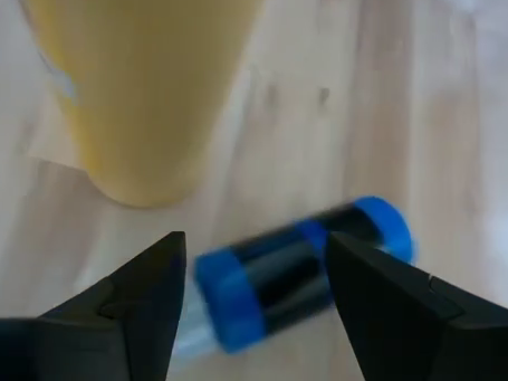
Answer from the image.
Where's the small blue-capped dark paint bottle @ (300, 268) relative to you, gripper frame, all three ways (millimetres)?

right: 14 millimeters, down: 10 millimeters and forward: 4 millimeters

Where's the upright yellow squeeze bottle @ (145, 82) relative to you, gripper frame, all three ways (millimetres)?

left: 27 millimeters, up: 50 millimeters and back: 15 millimeters

